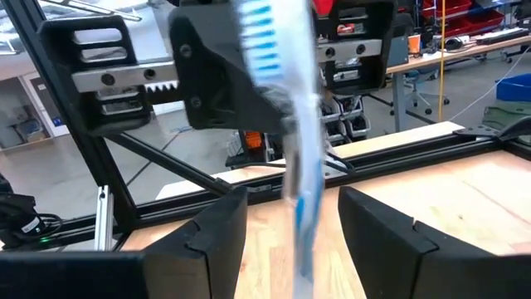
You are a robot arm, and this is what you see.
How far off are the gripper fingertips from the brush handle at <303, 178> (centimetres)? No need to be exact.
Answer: Around 3 cm.
